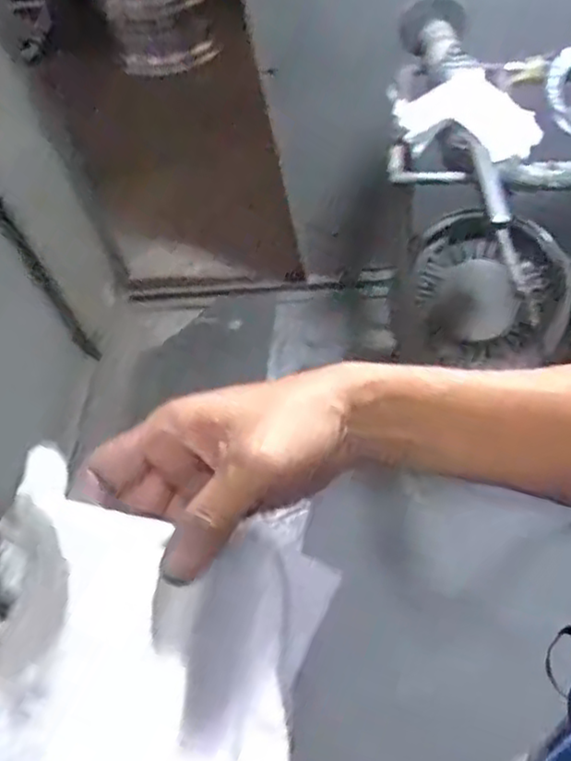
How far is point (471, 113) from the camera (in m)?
1.119
